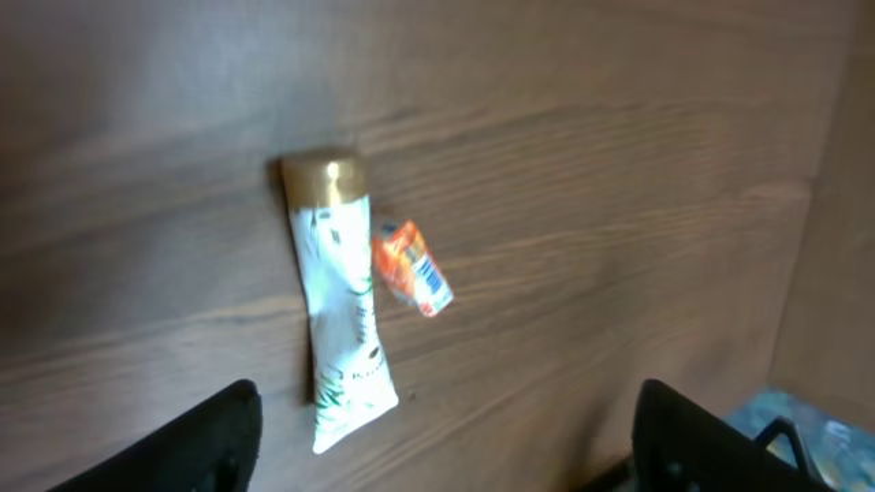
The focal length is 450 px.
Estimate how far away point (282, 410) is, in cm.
33.0
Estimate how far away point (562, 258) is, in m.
0.454
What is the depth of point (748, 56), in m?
0.545
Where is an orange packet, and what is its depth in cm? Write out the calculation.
Location: (405, 264)
Edge pixels: (383, 222), (433, 314)
Apparent size = sqrt((433 - 383)^2 + (314 - 222)^2) = 105 px
Real size ≈ 7.5 cm
Distance = focal length * real size / apparent size = 450 * 7.5 / 105 = 32.1 cm
